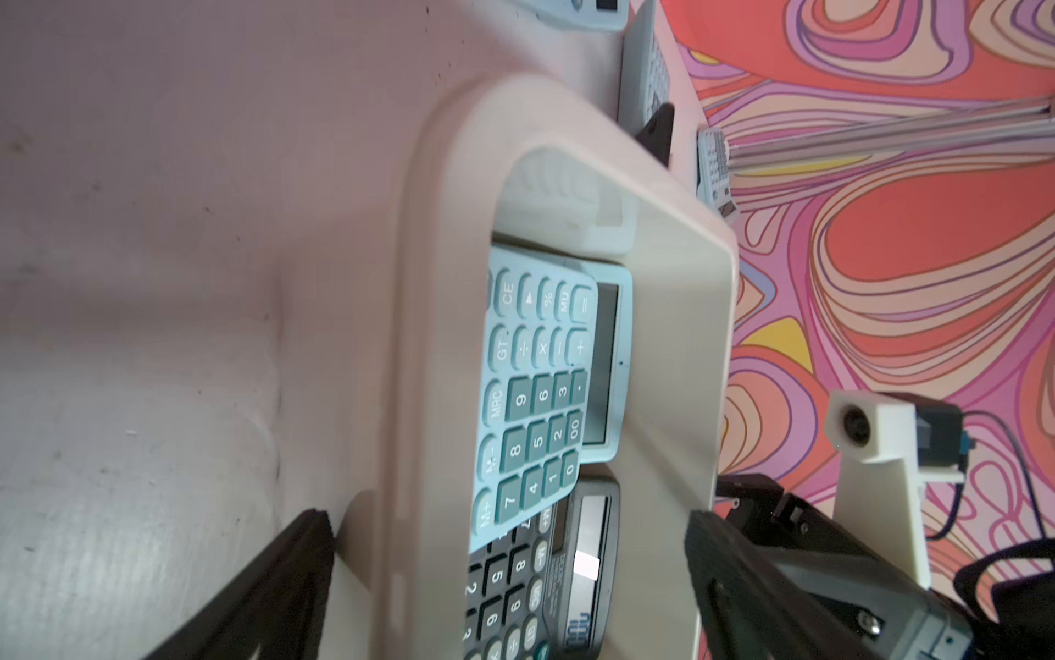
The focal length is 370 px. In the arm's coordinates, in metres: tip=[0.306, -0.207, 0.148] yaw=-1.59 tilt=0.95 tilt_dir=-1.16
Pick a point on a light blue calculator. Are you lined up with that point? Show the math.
Light blue calculator: at (558, 331)
Going straight down, the gripper lands at: (311, 415)
Gap right in the picture ~ 0.069 m
Gap up in the picture ~ 0.038 m
Picture right, in the arm's axes = (cos(yaw), sin(yaw)) = (cos(-1.59), sin(-1.59)) = (-0.019, -1.000)
Picture up, in the arm's axes = (-sin(yaw), cos(yaw)) = (1.000, -0.019)
Move = gap right * picture right + gap up * picture up = 0.069 * (-0.019, -1.000) + 0.038 * (1.000, -0.019) = (0.037, -0.070) m
New position = tip + move = (0.306, -0.207) + (0.037, -0.070) = (0.343, -0.277) m
Distance to move = sqrt(0.037**2 + (-0.070)**2) = 0.079 m
Lined up (within 0.02 m)? 0.079 >= 0.02, so no
